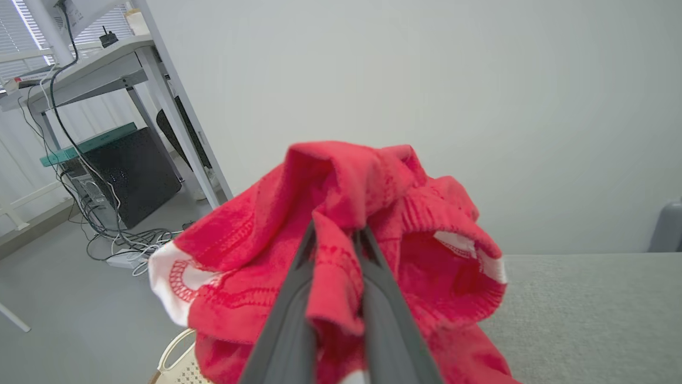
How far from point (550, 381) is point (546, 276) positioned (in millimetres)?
114

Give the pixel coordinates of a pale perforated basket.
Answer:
(174,371)

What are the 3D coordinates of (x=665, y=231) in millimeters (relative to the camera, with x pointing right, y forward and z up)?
(601, 493, -72)

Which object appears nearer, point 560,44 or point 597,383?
point 597,383

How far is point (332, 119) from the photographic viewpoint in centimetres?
60.4

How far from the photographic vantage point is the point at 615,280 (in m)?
0.25

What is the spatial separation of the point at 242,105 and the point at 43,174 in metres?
1.79

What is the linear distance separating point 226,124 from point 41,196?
1.73 m

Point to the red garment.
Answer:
(380,180)

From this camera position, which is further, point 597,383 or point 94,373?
point 94,373

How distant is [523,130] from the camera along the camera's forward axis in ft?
1.65

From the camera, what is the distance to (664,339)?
0.622 ft

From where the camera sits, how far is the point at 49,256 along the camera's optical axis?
1408mm

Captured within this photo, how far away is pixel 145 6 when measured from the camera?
59.9 centimetres

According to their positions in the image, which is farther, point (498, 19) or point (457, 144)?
point (457, 144)

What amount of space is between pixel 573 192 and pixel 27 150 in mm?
2387

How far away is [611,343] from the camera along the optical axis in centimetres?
19.8

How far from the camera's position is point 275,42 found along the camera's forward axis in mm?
559

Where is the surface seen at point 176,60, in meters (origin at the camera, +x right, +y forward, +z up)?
(-0.361, 0.641, 0.290)
